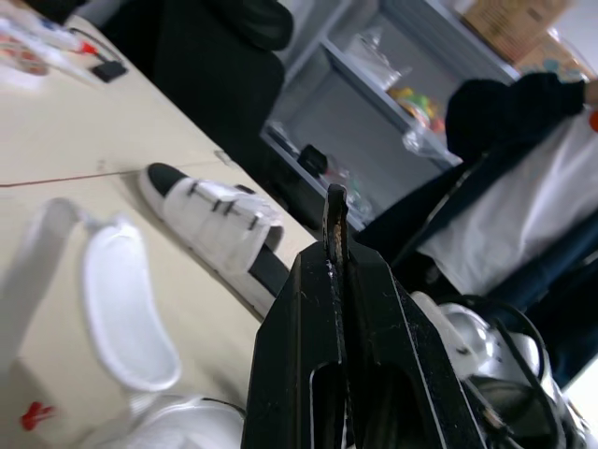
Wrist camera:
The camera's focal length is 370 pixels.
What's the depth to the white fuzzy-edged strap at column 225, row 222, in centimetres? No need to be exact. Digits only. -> 36
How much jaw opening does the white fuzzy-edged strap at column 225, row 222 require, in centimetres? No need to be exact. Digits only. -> 10
